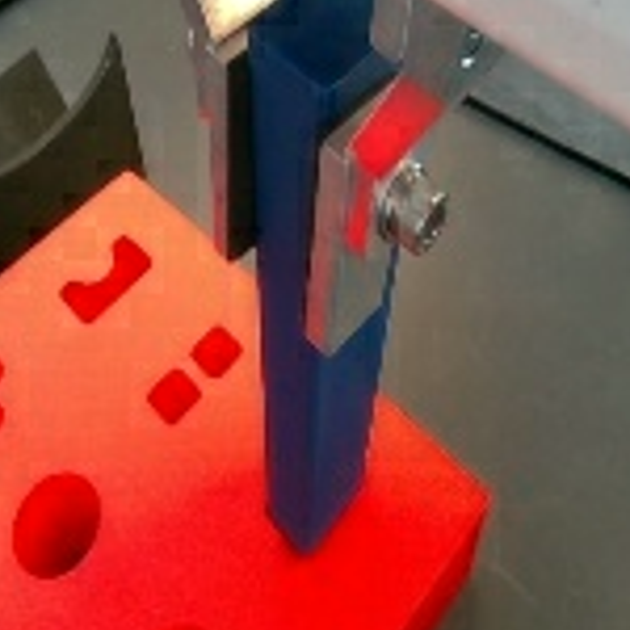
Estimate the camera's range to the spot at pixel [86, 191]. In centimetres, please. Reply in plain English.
The spot at pixel [86, 191] appears at a camera distance of 39.7 cm.

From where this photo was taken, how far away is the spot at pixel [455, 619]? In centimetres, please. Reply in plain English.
In this image, the depth of the spot at pixel [455, 619] is roughly 27.7 cm.

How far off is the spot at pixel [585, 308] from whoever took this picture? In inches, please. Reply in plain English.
The range from the camera to the spot at pixel [585, 308] is 14.4 in.

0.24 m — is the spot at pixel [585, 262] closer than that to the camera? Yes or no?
no

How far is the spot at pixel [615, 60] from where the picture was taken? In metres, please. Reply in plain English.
The spot at pixel [615, 60] has a depth from the camera of 0.067 m.

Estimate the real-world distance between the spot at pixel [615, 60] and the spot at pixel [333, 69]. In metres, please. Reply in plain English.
Going straight from the spot at pixel [615, 60] to the spot at pixel [333, 69] covers 0.061 m.

